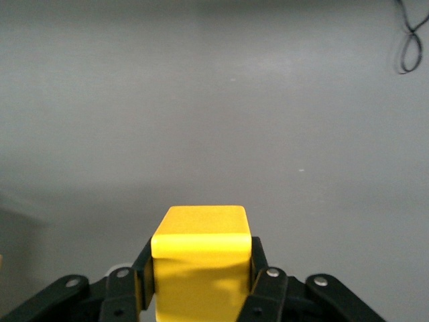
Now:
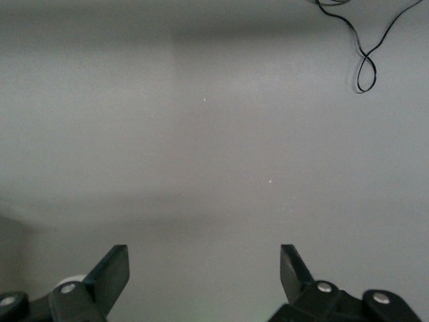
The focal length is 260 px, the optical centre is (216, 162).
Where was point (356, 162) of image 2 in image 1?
[394, 149]
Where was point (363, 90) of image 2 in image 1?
[407, 71]
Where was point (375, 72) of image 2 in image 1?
[420, 50]
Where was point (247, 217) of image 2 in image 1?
[274, 208]
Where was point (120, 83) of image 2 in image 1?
[138, 60]
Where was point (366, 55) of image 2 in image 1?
[413, 31]
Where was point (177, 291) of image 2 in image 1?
hidden
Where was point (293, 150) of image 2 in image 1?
[327, 136]
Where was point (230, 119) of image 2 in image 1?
[260, 101]
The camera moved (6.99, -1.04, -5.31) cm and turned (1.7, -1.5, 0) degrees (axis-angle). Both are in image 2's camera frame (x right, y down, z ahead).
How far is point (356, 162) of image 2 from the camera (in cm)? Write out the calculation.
Match in image 1: (394, 149)
Lens distortion: small
Corrected for the turn = (394, 149) rotated by (-1.7, 1.5, 0) degrees = (404, 157)
Disparity in x = 404 - 356 = 48 px
Pixels from centre = 404 - 216 = 188 px
Depth = (focal length * move right - pixels from centre * move ahead) / disparity = (260 * 6.99 - 188 * (-5.31)) / 48 = (1817.4 - (-998.28)) / 48 = 2815.68 / 48 = 58.7 cm
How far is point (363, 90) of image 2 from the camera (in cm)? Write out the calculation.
Match in image 1: (407, 71)
Lens distortion: small
Corrected for the turn = (407, 71) rotated by (-1.7, 1.5, 0) degrees = (416, 78)
Disparity in x = 416 - 363 = 53 px
Pixels from centre = 416 - 216 = 200 px
Depth = (focal length * move right - pixels from centre * move ahead) / disparity = (260 * 6.99 - 200 * (-5.31)) / 53 = (1817.4 - (-1062)) / 53 = 2879.4 / 53 = 54.3 cm
